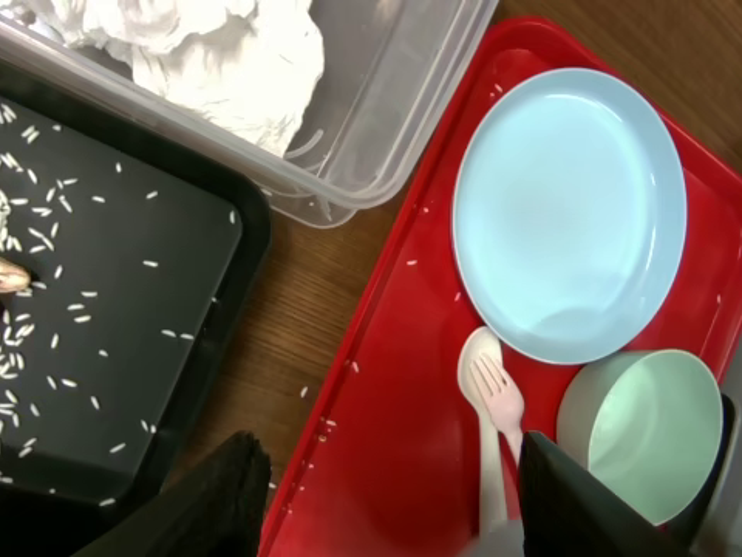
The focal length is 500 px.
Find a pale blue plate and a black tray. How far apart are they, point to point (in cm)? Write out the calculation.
Pale blue plate: pixel (569, 195), depth ≈ 33.3 cm
Black tray: pixel (195, 229), depth ≈ 25.3 cm
Offset in the image plane ≈ 21.9 cm
Depth offset = 33.3 - 25.3 = 8.0 cm
Total distance = √(offset in the image plane² + depth offset²) = √(21.9² + 8.0²) = 23.3 cm
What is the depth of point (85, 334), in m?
0.24
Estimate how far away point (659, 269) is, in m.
0.35
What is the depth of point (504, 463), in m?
0.33
